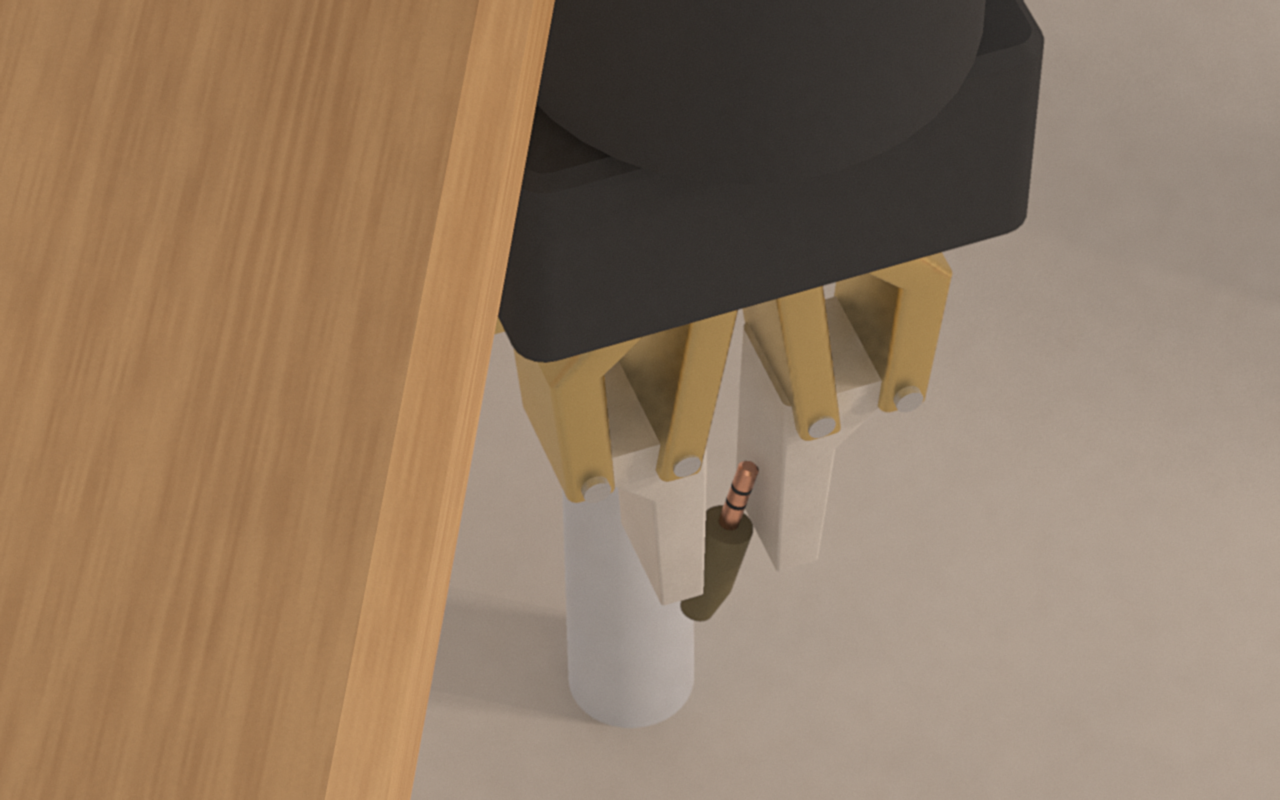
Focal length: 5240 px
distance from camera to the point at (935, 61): 739 millimetres
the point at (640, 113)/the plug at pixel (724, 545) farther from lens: the plug at pixel (724, 545)
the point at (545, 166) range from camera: 746 millimetres
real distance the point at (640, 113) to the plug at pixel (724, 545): 137 millimetres
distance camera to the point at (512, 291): 766 millimetres
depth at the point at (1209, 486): 1202 millimetres
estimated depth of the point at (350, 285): 635 millimetres
